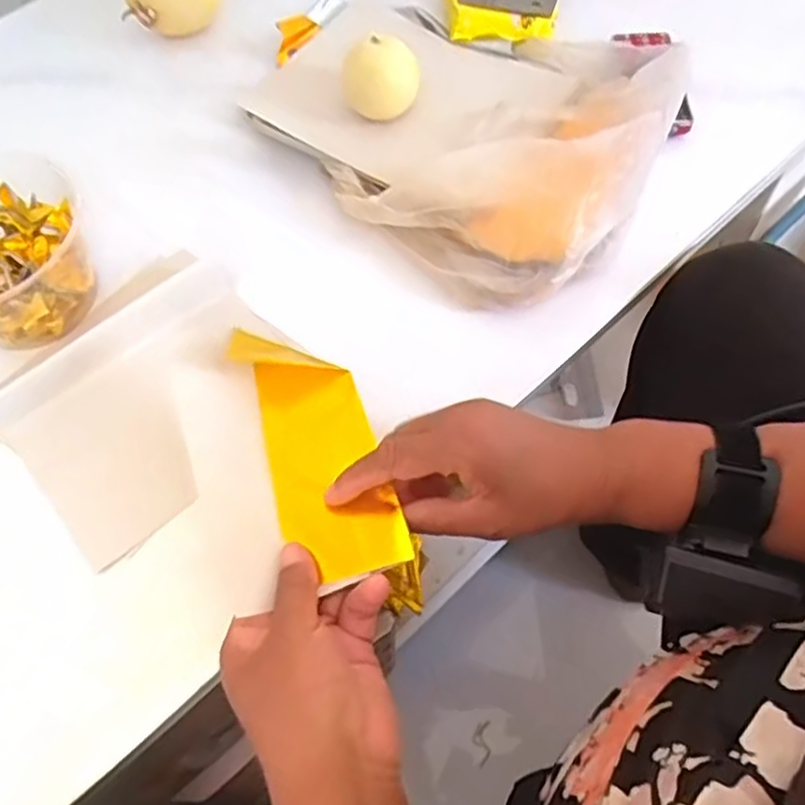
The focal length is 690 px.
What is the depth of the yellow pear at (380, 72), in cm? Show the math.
Edge pixels: (380, 34), (380, 122)
Actual size ≈ 6.9 cm
Apparent size = 122 - 34 = 88 px
Distance from the camera = focal length × actual size / apparent size = 690 × 6.9 / 88 = 54.1 cm
